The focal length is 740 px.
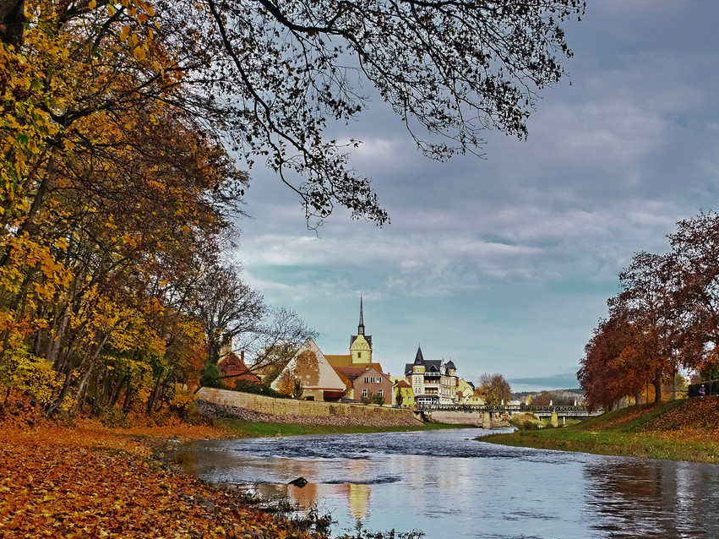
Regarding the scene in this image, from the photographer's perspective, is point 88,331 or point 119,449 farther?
point 88,331

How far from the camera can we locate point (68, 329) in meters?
34.4

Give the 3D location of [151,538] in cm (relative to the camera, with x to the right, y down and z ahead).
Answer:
(-256, 333, 920)

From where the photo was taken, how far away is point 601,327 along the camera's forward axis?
7004cm

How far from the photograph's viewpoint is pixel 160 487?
1487 cm

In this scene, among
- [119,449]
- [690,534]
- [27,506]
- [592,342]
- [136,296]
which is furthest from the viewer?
[592,342]

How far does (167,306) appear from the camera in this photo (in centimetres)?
3765

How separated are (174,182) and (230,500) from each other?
6.45 metres

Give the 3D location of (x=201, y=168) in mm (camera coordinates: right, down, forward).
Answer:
(-2776, -1776, 13292)

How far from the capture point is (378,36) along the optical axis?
9859 mm

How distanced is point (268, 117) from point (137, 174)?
4.58 metres

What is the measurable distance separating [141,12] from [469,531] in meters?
10.4

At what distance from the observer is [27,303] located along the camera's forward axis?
26.5m

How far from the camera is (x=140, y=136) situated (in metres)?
14.5

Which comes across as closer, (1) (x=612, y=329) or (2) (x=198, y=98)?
(2) (x=198, y=98)

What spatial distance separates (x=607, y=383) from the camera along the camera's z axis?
2637 inches

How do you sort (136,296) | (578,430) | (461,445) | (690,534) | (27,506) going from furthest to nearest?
(578,430)
(461,445)
(136,296)
(690,534)
(27,506)

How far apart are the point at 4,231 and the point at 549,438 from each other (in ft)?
117

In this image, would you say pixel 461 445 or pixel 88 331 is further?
pixel 461 445

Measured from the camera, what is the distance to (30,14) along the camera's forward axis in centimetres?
1112

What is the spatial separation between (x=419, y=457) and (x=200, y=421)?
23.8 m

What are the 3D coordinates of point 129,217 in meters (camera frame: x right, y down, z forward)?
(-4.41, -0.99, 14.52)

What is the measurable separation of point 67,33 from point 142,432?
29.3 meters
